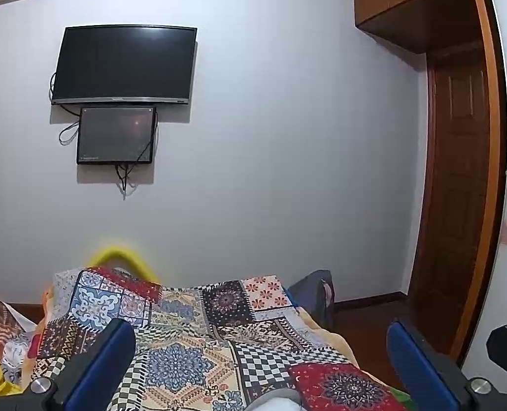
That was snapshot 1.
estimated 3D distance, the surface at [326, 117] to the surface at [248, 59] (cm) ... 58
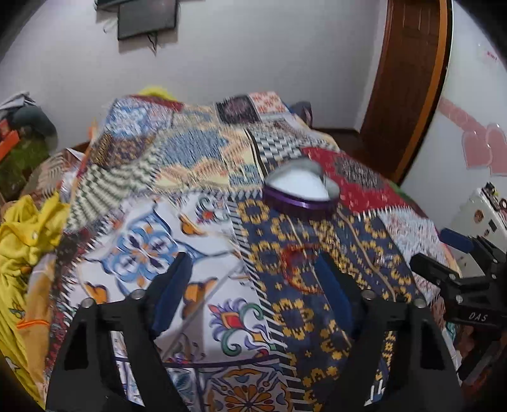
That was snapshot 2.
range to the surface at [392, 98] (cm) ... 132
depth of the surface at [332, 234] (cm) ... 22
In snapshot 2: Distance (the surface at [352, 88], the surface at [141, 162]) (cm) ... 208
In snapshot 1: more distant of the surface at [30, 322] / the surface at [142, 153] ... surface at [142, 153]
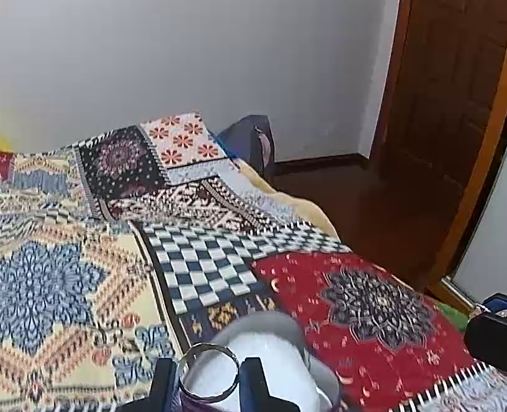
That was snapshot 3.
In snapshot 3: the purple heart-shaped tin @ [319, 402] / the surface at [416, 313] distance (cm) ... 17
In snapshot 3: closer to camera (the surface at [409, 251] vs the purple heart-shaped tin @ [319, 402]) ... purple heart-shaped tin @ [319, 402]
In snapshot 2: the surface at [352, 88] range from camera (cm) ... 156
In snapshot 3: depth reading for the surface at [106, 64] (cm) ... 126
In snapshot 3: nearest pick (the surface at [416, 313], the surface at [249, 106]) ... surface at [416, 313]
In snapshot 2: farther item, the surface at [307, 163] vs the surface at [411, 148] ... surface at [411, 148]
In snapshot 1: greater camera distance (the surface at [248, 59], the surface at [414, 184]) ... surface at [414, 184]
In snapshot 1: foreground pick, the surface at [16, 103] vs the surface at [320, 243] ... surface at [16, 103]
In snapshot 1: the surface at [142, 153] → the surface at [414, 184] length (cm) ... 190
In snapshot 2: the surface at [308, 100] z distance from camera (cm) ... 154
